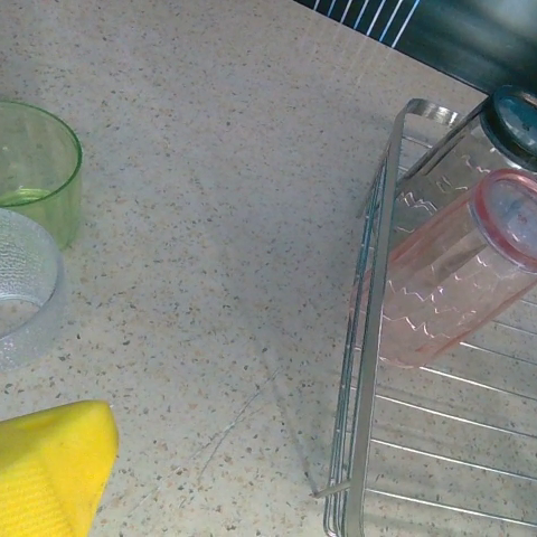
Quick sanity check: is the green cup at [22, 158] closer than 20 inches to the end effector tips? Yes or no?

Yes.

